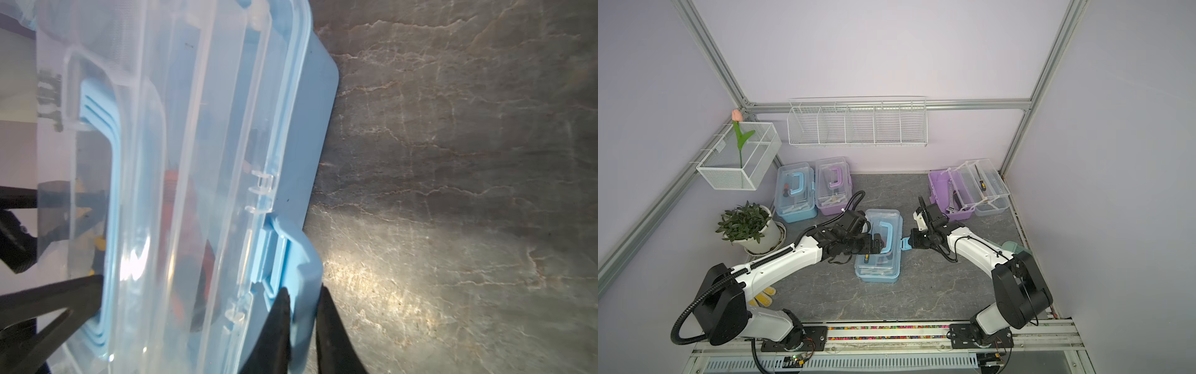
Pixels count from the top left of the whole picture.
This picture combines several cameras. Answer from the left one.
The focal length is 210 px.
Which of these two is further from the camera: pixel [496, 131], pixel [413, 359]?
Pixel [413, 359]
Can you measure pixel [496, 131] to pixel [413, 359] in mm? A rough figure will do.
151 mm
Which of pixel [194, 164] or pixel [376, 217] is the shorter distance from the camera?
Pixel [194, 164]
